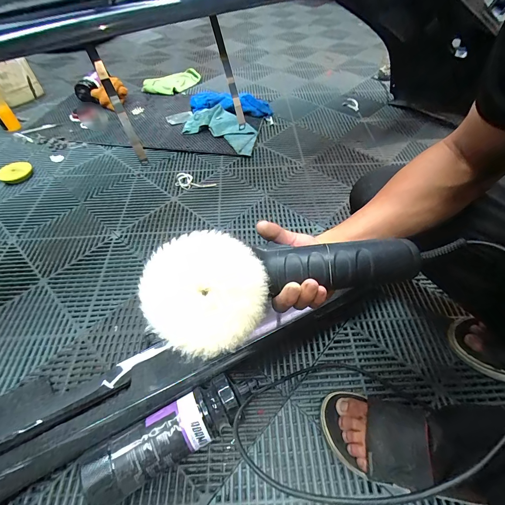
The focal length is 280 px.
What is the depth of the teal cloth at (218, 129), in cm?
107.8
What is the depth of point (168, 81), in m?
1.34
